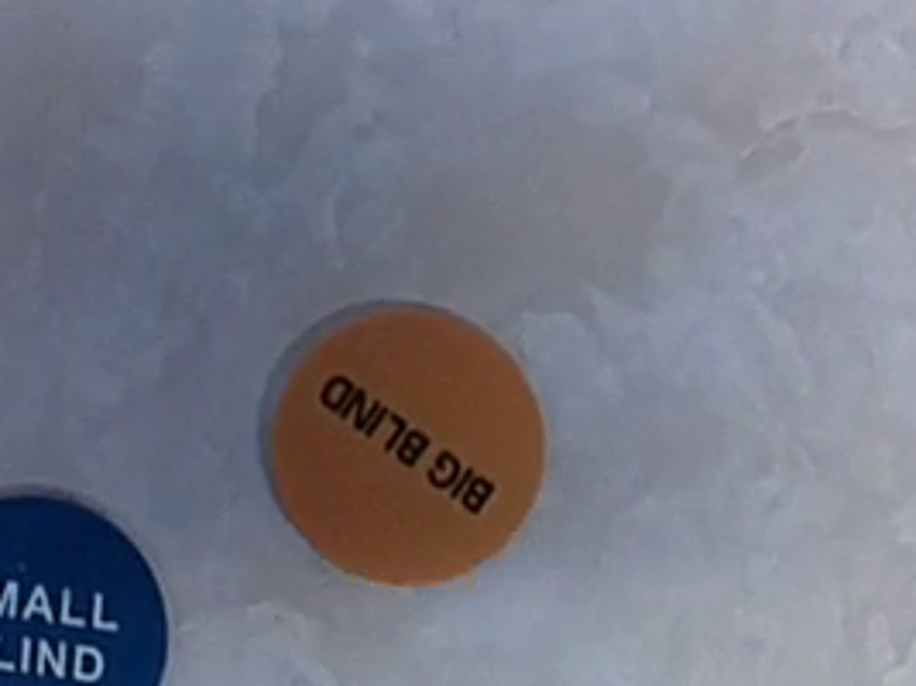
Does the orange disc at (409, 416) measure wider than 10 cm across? no
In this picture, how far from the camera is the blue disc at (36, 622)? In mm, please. About 199 mm from the camera.
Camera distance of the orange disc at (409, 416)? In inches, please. 8.5 in, roughly.
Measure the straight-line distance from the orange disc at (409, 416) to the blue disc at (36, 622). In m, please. About 0.076 m, straight-line.
